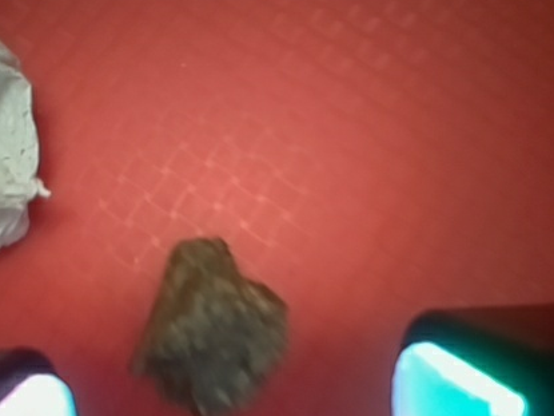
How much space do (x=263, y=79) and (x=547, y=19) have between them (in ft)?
0.306

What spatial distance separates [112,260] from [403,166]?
0.081 metres

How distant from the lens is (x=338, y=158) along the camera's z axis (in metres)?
0.121

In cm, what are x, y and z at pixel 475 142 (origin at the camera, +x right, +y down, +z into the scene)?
(5.6, -1.9, 12.8)

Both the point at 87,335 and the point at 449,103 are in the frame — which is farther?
the point at 449,103

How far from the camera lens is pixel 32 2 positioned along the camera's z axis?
4.51 inches

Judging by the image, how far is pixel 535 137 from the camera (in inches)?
5.18

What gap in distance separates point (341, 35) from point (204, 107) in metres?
0.044

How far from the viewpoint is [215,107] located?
118mm

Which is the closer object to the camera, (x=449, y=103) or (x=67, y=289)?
(x=67, y=289)

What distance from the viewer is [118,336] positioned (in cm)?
10.5

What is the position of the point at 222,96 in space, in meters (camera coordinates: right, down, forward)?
(-0.015, -0.030, 0.119)

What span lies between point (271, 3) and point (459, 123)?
0.207 ft

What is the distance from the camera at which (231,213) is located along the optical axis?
0.375 ft

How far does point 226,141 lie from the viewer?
0.384ft

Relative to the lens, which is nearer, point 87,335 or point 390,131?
point 87,335

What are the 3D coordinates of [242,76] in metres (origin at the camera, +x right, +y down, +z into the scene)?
(-0.009, -0.036, 0.120)

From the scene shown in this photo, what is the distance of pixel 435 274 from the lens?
12.0 centimetres

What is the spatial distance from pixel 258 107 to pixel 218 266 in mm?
47

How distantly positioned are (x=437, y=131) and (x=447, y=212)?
0.89 inches

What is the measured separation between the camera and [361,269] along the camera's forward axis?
118 millimetres
